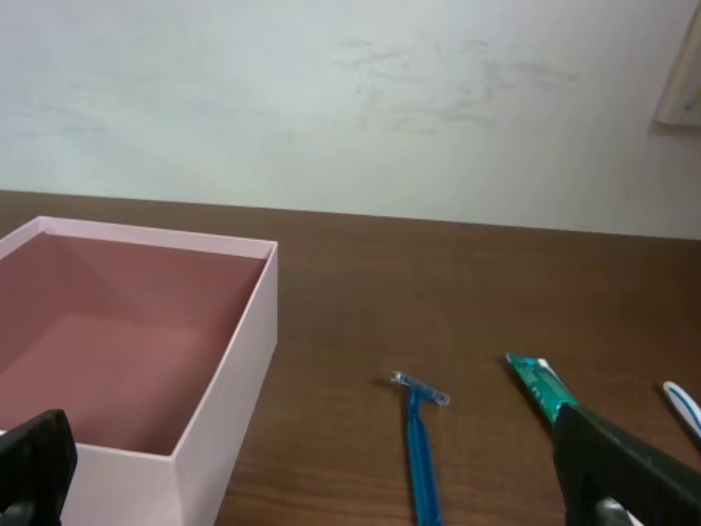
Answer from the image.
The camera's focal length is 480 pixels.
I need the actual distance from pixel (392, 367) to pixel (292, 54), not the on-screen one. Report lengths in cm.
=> Around 37.0cm.
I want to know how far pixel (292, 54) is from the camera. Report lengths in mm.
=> 535mm.
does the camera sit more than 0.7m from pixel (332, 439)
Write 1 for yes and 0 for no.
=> 0
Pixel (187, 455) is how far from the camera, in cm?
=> 18.8cm from the camera.
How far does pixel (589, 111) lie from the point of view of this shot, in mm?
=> Roughly 572mm.
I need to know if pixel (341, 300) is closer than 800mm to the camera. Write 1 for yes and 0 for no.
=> 1
